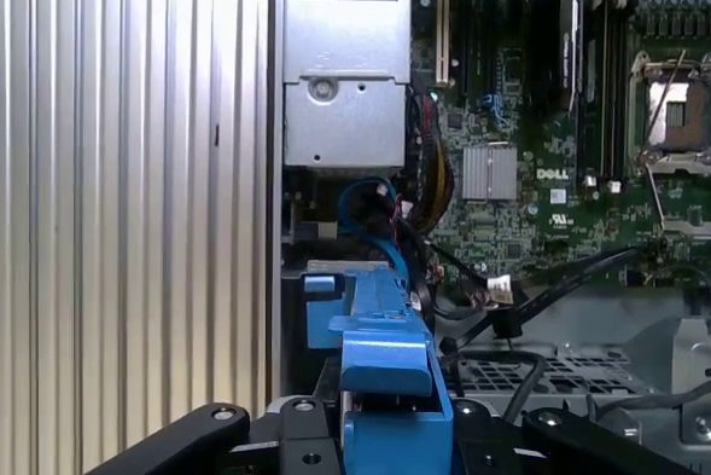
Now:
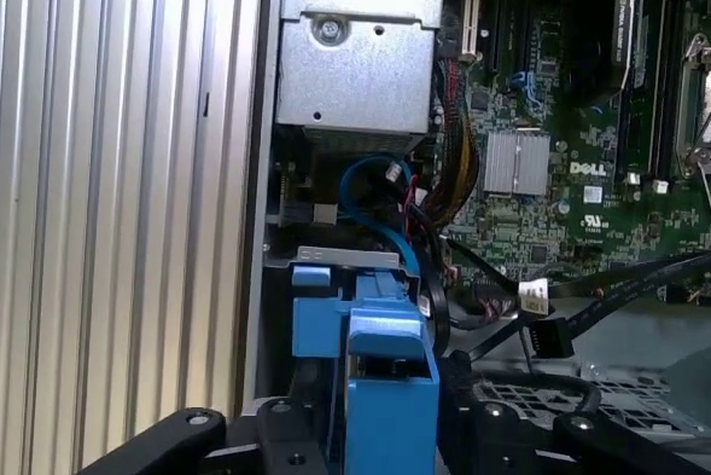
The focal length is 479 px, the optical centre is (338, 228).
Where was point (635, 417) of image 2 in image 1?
[598, 385]
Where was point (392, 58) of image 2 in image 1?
[373, 108]
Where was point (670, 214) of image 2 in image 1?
[626, 209]
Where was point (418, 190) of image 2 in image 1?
[404, 203]
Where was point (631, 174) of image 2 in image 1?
[589, 177]
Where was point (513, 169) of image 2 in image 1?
[487, 179]
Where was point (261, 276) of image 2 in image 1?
[279, 286]
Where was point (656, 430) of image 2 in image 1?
[614, 394]
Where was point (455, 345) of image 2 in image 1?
[445, 332]
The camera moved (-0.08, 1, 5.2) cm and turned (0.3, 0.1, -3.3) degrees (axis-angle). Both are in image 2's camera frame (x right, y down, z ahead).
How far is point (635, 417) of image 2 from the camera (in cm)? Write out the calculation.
Match in image 1: (598, 385)
Lens distortion: small
Corrected for the turn = (598, 385) rotated by (-0.3, -0.1, 3.3) degrees = (588, 402)
Shift in x = 588 - 635 = -47 px
Pixels from centre = 588 - 338 = 250 px
Depth = (focal length × move right - pixels from centre × move ahead) / shift = (479 × (-0.08) - 250 × 5.2) / (-47) = (-38.32 - 1300) / (-47) = -1338.32 / (-47) = 28.5 cm
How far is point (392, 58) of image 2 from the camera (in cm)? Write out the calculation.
Match in image 1: (373, 108)
Lens distortion: small
Corrected for the turn = (373, 108) rotated by (-0.3, -0.1, 3.3) degrees = (379, 113)
Shift in y = 113 - 58 = 55 px
Pixels from centre = 113 - 228 = -115 px
Depth = (focal length × move down - pixels from centre × move ahead) / shift = (479 × 1 - (-115) × 5.2) / 55 = (479 - (-598)) / 55 = 1077 / 55 = 19.6 cm
